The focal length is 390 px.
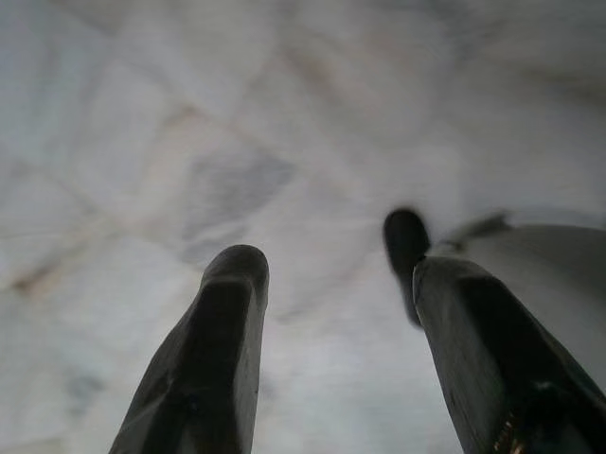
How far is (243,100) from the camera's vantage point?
68.5cm

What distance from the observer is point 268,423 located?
2.336 ft

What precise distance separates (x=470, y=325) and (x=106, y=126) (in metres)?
0.860

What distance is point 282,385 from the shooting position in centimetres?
69.4

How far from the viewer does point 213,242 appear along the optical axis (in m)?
0.702

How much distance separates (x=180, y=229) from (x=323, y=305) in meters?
0.304

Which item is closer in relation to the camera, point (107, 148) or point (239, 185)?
point (239, 185)

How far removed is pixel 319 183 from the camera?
0.647 meters

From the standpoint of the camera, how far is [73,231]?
0.791 meters

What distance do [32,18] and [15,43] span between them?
63 mm

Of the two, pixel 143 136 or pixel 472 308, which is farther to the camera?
pixel 143 136

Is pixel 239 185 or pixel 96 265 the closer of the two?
pixel 239 185

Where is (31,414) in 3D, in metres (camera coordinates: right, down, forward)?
(-0.602, 0.415, 0.840)

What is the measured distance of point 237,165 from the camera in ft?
2.235

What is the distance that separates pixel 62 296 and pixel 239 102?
1.803ft

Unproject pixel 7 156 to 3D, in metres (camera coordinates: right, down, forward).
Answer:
(-0.635, -0.146, 0.812)

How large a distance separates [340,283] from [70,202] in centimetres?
57.9

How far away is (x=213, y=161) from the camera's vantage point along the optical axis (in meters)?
0.698

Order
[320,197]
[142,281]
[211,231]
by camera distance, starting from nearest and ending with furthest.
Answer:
[320,197] < [211,231] < [142,281]

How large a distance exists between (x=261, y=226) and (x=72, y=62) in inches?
21.31

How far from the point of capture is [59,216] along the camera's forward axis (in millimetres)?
796

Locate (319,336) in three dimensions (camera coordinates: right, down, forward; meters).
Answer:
(0.023, 0.192, 0.668)

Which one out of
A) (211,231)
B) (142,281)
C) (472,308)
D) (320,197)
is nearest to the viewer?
(472,308)
